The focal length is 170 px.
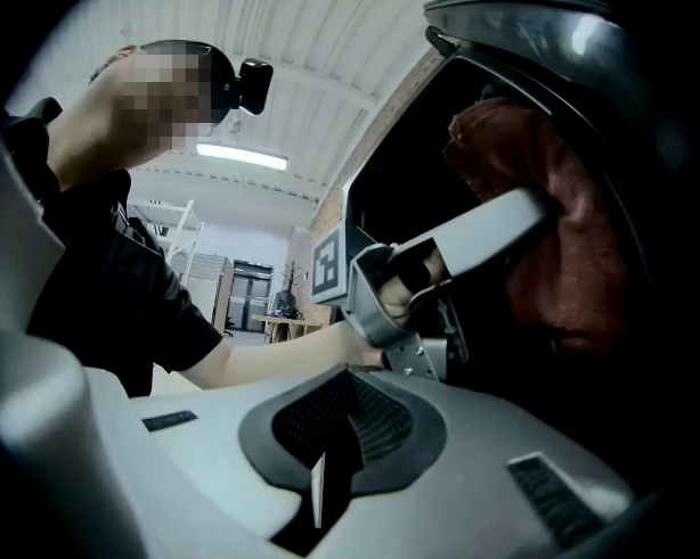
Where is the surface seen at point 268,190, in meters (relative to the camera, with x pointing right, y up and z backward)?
(-1.385, 1.519, -2.567)

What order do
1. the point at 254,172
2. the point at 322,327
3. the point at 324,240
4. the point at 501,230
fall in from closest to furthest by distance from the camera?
the point at 501,230, the point at 324,240, the point at 322,327, the point at 254,172

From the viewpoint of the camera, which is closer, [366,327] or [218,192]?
[366,327]

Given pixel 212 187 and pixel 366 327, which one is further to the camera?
pixel 212 187

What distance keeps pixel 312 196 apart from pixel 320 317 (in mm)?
2082

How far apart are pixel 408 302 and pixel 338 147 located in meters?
2.494

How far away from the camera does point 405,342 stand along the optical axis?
0.103 metres

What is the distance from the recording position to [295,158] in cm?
204.1

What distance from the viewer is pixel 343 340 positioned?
0.164 metres

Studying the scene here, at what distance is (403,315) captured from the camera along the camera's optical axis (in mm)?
99

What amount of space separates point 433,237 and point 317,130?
2393mm

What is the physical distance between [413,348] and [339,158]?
102.55 inches

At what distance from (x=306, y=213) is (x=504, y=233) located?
124.60 inches

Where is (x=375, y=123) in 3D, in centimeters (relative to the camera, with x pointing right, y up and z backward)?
(22.1, 131.7, -114.4)

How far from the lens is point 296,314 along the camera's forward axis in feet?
7.443

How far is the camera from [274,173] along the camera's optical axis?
88.88 inches

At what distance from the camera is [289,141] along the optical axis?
177.4cm

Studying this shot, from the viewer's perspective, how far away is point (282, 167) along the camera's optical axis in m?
1.751

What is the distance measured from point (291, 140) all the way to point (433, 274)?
2553 millimetres

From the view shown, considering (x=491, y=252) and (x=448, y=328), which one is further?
(x=448, y=328)

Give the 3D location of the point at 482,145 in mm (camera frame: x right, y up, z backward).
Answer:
(86, 86, -77)

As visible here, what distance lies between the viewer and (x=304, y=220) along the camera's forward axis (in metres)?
2.901

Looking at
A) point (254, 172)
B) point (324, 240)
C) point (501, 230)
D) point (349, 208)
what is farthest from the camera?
point (254, 172)
